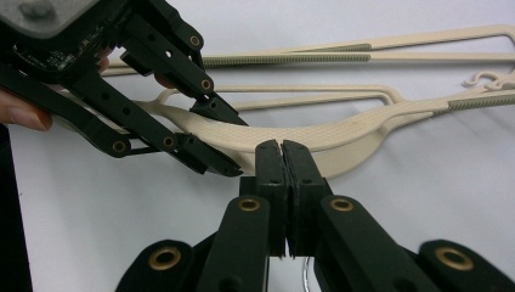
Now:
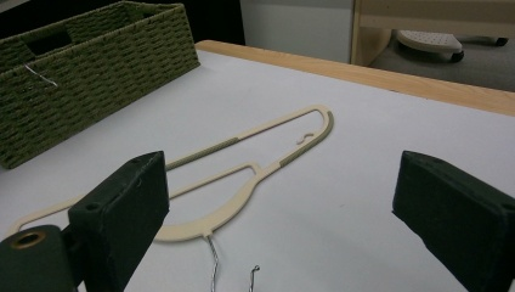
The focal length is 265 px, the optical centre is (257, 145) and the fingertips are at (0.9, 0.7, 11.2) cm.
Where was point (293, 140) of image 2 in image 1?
[458, 77]
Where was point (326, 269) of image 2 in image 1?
out of view
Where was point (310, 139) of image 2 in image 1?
[488, 85]
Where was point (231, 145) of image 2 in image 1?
[357, 53]
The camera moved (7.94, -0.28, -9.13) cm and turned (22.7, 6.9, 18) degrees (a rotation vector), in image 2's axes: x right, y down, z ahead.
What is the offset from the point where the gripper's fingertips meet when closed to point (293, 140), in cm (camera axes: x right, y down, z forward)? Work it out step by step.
In image 1: (458, 77)
Lens distortion: small
With the camera's turn undone = (458, 77) rotated by (-22.7, -6.9, -18) degrees = (391, 136)
Disparity in x = 391 − 293 = 98 px
Pixels from centre = 391 − 257 = 134 px
Depth = (focal length × move right − pixels from centre × move ahead) ÷ disparity = (265 × 7.94 − 134 × (-9.13)) ÷ 98 = (2104.1 − (-1223.42)) ÷ 98 = 3327.52 ÷ 98 = 34.0 cm
Right of the camera = (x − centre x) × depth ÷ focal length = (293 − 257) × 34.0 ÷ 265 = 4.6 cm
Down from the camera = (y − centre y) × depth ÷ focal length = (140 − 145) × 34.0 ÷ 265 = -0.6 cm
Offset = (right, down, depth) − fingertips = (4.6, -0.6, 34.0) − (0.9, 0.7, 11.2) = (3.7, -1.3, 22.8) cm
Would closing now pinch that exact spot? no
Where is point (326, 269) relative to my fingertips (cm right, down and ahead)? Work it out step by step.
In image 1: out of view, so can't triangulate
Depth ≈ 21.0 cm
Right of the camera = (x − centre x) × depth ÷ focal length = (326 − 257) × 21.0 ÷ 265 = 5.5 cm
Down from the camera = (y − centre y) × depth ÷ focal length = (269 − 145) × 21.0 ÷ 265 = 9.8 cm
Offset = (right, down, depth) − fingertips = (5.5, 9.8, 21.0) − (0.9, 0.7, 11.2) = (4.6, 9.1, 9.8) cm
Would closing now pinch that exact spot? no
